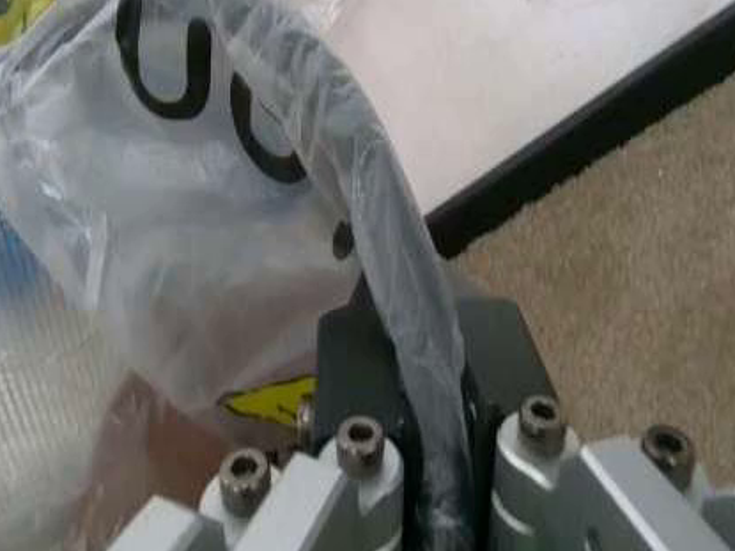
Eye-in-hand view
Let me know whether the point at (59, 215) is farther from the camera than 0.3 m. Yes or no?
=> no
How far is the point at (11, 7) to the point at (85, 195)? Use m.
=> roughly 0.250 m
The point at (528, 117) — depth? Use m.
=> The depth is 0.522 m.
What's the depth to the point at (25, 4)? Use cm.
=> Around 34.3 cm.
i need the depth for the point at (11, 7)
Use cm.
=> About 34.0 cm from the camera.
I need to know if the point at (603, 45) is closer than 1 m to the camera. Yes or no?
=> yes
